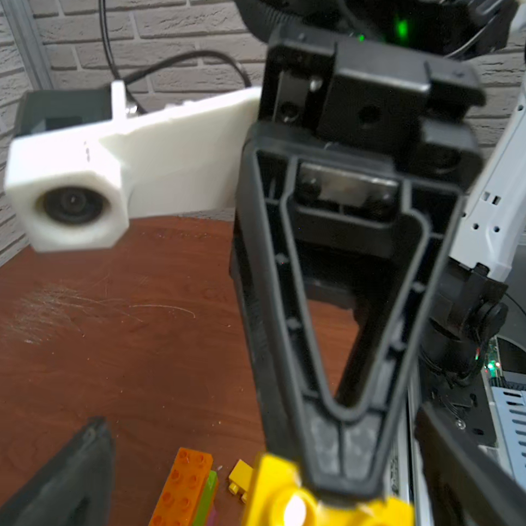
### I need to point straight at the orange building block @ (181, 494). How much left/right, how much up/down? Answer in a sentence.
You'd go 0.073 metres left and 0.241 metres down.

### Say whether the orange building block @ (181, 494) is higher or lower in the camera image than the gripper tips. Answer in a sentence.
The orange building block @ (181, 494) is lower in the camera image.

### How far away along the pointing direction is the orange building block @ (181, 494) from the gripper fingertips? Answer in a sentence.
I'd say 0.112 metres.

